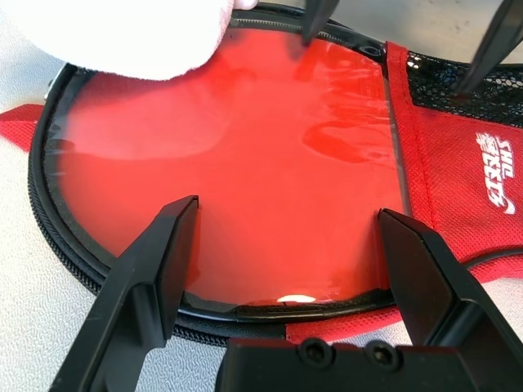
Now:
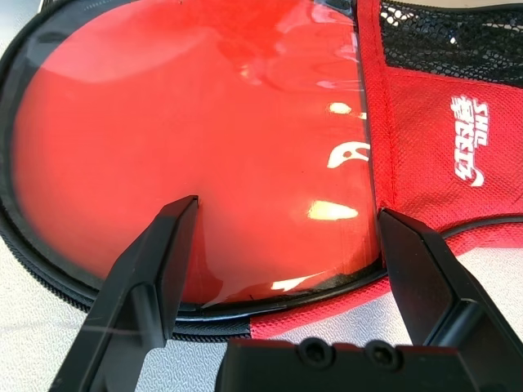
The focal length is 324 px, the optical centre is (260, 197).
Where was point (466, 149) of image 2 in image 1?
[495, 178]
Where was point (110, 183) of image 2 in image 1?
[150, 170]
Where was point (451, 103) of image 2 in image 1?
[476, 137]
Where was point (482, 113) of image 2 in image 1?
[506, 148]
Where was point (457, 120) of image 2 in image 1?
[483, 152]
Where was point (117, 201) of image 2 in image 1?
[153, 187]
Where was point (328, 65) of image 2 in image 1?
[363, 97]
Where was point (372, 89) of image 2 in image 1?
[402, 122]
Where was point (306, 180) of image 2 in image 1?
[337, 189]
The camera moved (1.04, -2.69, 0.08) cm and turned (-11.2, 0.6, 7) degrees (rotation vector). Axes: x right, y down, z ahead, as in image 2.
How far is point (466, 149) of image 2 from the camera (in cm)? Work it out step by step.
In image 1: (495, 178)
Lens distortion: small
Corrected for the turn = (495, 178) rotated by (11.2, -0.6, -7) degrees = (491, 84)
Parallax in y = 84 - 149 = -65 px
Pixels from centre = 84 - 197 = -113 px
Depth = (focal length * move down - pixels from centre * move ahead) / parallax = (324 * (-2.69) - (-113) * 0.08) / (-65) = (-871.56 - (-9.04)) / (-65) = -862.52 / (-65) = 13.3 cm
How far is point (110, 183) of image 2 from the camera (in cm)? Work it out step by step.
In image 1: (150, 170)
Lens distortion: small
Corrected for the turn = (150, 170) rotated by (11.2, -0.6, -7) degrees = (136, 119)
Parallax in y = 119 - 183 = -64 px
Pixels from centre = 119 - 197 = -78 px
Depth = (focal length * move down - pixels from centre * move ahead) / parallax = (324 * (-2.69) - (-78) * 0.08) / (-64) = (-871.56 - (-6.24)) / (-64) = -865.32 / (-64) = 13.5 cm
